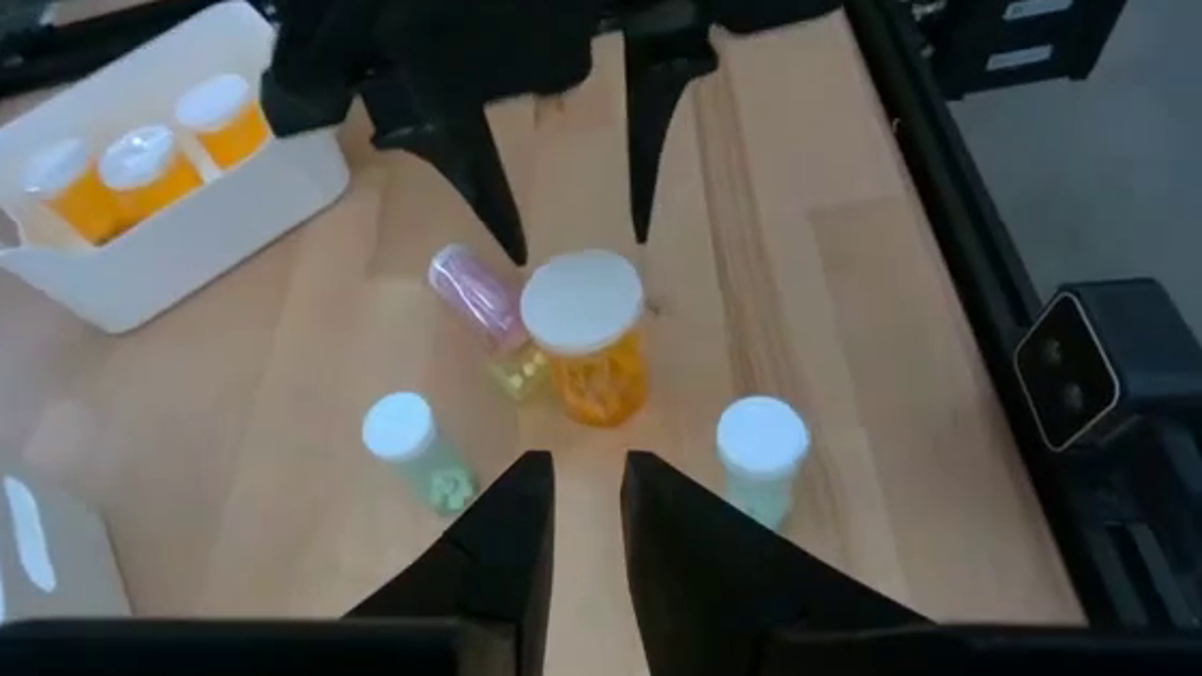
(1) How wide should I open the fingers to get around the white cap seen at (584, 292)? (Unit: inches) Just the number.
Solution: 1.8
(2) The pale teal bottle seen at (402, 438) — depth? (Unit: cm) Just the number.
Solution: 24.7
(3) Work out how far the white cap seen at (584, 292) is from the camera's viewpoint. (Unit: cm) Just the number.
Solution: 25.8
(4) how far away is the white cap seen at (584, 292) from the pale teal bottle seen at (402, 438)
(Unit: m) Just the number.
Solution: 0.085
